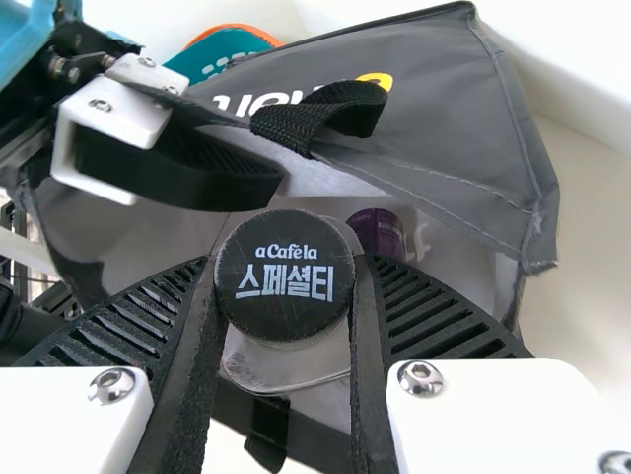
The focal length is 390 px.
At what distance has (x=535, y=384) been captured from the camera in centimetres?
6.1

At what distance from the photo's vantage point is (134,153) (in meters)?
0.158

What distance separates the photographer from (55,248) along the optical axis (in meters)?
0.196

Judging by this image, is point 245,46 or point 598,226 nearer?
point 598,226

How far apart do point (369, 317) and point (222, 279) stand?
41mm

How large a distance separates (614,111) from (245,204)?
34.0 cm

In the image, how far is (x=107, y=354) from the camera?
0.255ft

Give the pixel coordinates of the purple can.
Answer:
[380, 233]

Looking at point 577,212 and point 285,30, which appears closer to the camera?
point 577,212

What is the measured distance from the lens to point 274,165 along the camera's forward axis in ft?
0.662

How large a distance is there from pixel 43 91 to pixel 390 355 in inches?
6.46

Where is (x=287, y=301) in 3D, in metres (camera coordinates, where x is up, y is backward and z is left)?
(-0.017, -0.102, 0.008)

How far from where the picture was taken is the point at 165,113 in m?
0.170

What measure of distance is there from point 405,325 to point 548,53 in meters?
0.381

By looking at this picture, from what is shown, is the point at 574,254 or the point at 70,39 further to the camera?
the point at 574,254

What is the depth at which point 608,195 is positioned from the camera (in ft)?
1.135

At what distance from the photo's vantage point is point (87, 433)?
5.4cm

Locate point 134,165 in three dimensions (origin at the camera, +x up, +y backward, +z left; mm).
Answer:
(30, -161, 76)
